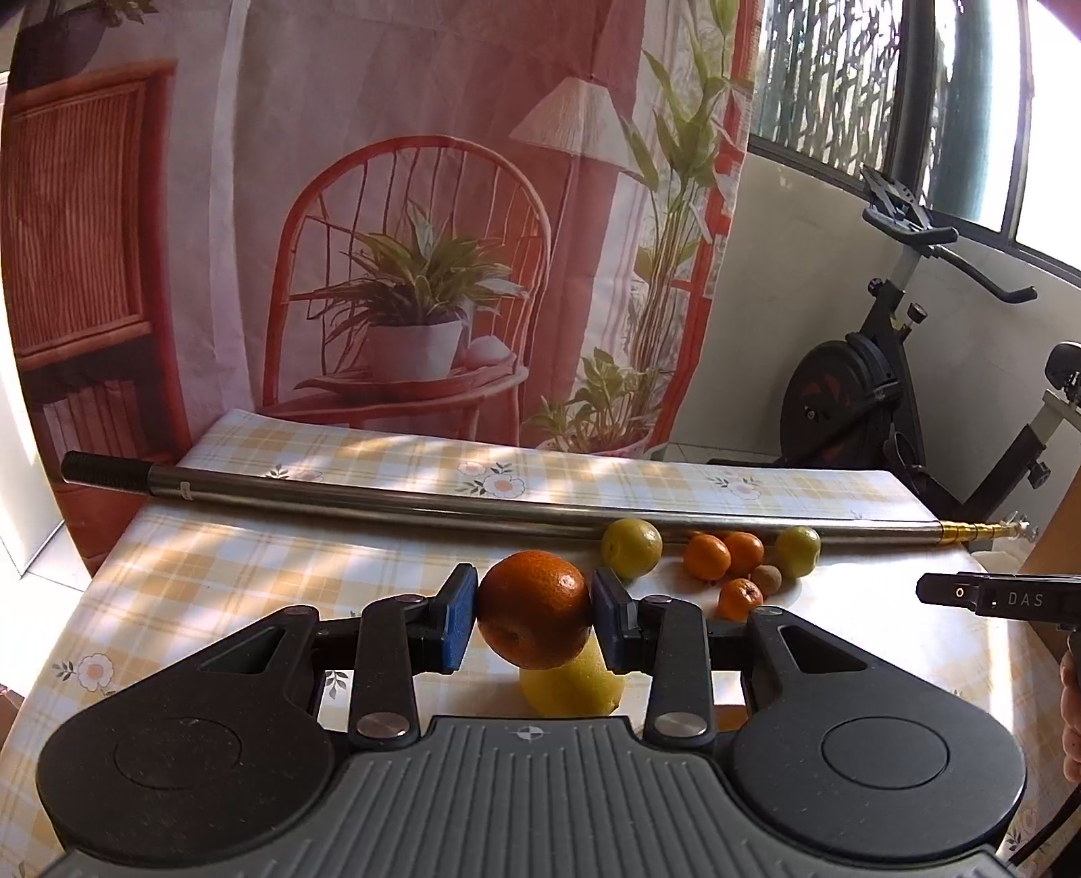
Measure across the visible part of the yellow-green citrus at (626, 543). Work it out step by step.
Physical size ≈ 4.8 cm
Endpoints: (608, 525), (652, 569)
Size in the image = √((652 − 608)² + (569 − 525)²) = 62 px
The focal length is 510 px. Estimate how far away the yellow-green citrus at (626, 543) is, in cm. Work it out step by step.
Distance = focal length × physical size ÷ size in the image = 510 × 4.8 ÷ 62 = 39.5 cm
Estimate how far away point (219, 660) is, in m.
0.070
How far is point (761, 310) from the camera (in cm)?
141.8
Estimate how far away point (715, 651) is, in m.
0.093
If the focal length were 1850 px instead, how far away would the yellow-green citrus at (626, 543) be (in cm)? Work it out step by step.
Distance = focal length × physical size ÷ size in the image = 1850 × 4.8 ÷ 62 = 143.2 cm
